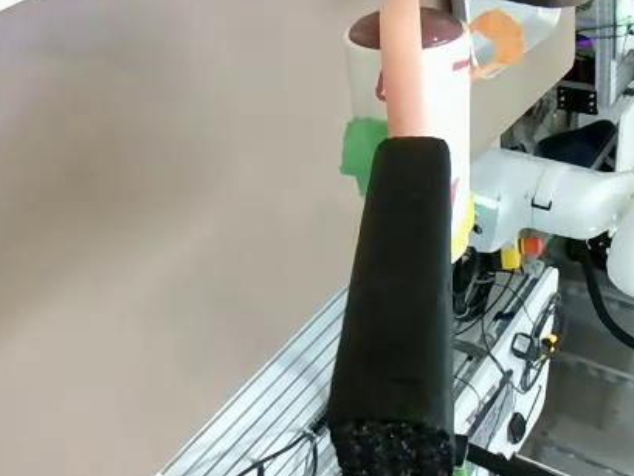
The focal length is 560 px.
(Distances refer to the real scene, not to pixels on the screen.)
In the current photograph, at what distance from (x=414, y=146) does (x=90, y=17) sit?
23.3 centimetres

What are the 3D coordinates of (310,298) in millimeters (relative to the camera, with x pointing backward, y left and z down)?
(-494, 6, 53)

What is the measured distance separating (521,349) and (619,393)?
2.337 meters

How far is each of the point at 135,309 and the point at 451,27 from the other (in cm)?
27.0

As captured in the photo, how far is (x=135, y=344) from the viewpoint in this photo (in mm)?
361

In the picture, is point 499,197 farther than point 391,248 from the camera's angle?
Yes

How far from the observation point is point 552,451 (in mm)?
2755

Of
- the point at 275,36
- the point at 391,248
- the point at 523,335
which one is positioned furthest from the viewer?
the point at 523,335

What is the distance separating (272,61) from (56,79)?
162 mm

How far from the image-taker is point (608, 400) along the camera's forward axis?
9.428 feet

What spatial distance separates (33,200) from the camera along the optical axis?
28.4 centimetres

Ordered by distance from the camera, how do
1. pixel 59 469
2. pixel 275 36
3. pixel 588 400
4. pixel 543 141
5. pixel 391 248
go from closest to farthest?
pixel 391 248
pixel 59 469
pixel 275 36
pixel 543 141
pixel 588 400

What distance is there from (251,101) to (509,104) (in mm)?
443

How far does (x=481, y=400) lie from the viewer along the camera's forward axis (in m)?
1.050

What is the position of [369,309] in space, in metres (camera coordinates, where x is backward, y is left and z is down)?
(-0.095, -0.009, 0.012)

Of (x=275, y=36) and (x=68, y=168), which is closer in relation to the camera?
(x=68, y=168)

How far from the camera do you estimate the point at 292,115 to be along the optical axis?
0.420 meters

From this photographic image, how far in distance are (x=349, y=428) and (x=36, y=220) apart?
0.265 meters

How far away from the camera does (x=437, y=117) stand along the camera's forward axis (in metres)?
0.172

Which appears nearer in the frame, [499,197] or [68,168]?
[68,168]

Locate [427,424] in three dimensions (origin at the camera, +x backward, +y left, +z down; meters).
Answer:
(-0.079, -0.016, 0.027)

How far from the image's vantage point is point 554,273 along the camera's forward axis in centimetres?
122.8

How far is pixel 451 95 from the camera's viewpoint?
6.89 inches
